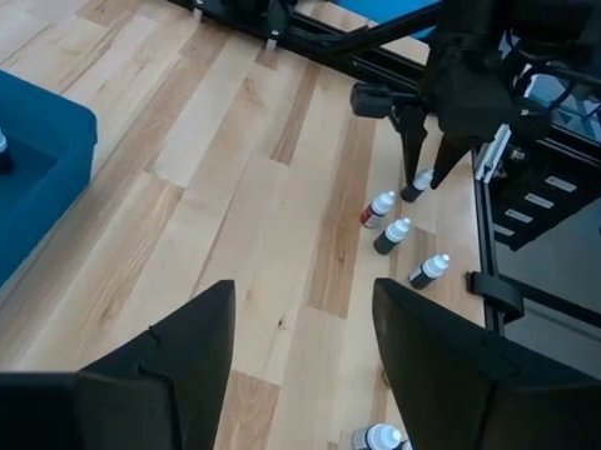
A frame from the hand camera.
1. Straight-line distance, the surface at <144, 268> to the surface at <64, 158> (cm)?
10.4
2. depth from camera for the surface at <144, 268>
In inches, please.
12.7
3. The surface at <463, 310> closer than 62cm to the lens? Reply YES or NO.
YES
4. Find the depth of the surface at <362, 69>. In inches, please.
22.8
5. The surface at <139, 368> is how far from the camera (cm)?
5.9
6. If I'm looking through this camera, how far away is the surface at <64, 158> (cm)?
29.2
